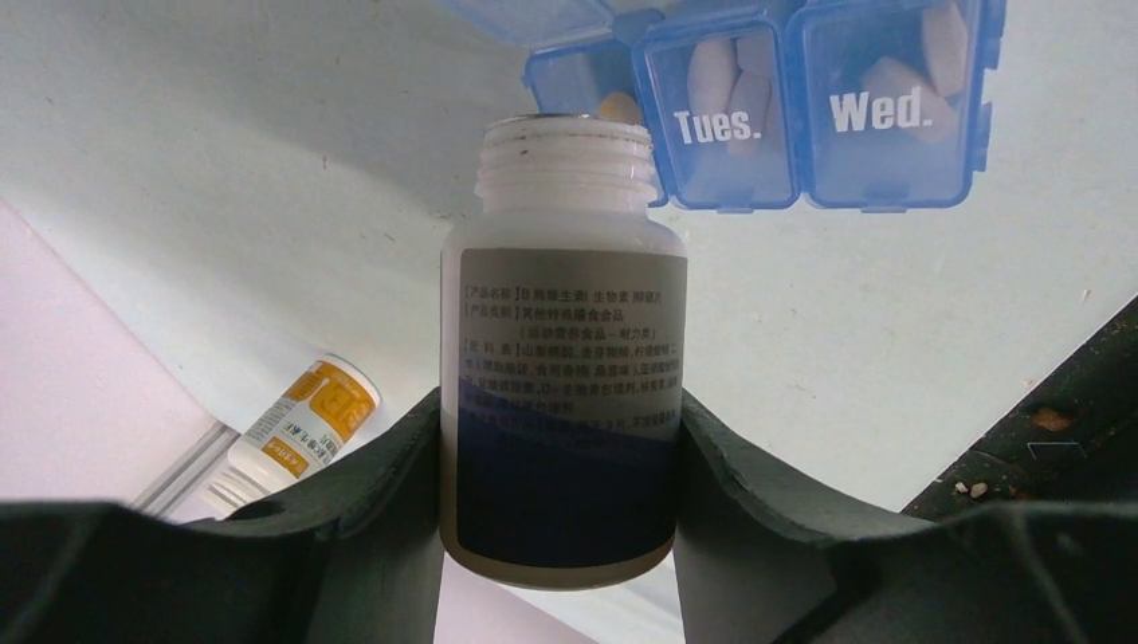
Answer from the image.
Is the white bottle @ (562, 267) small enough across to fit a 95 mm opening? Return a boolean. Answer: true
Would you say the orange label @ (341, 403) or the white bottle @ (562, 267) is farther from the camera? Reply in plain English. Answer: The orange label lies farther out.
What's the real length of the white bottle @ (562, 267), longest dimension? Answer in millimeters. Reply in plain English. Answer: Around 84 mm long.
